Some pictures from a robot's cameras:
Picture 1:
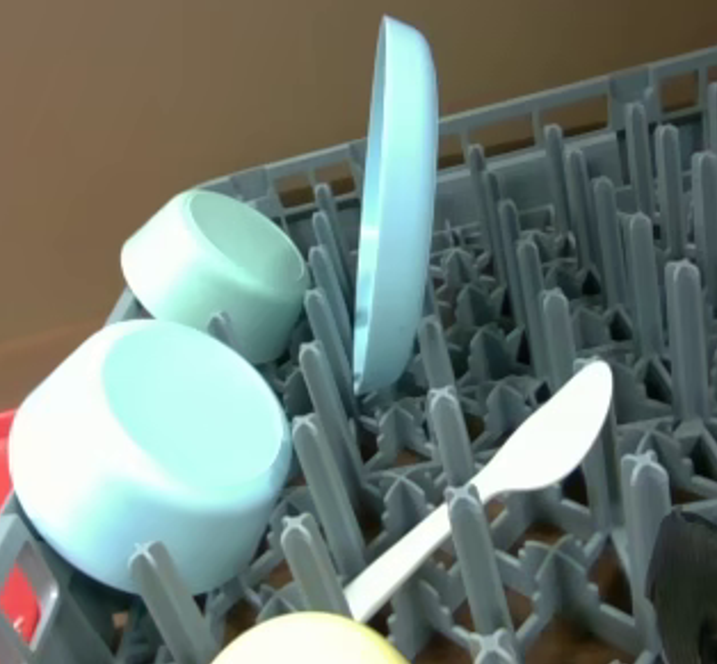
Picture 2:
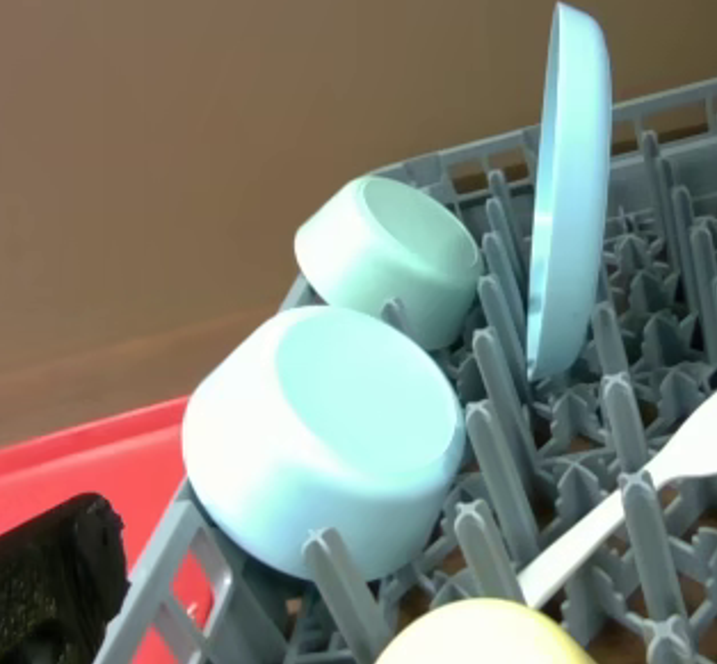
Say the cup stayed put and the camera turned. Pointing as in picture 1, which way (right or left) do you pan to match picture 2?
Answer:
left
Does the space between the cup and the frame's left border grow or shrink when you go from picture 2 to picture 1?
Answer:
shrink
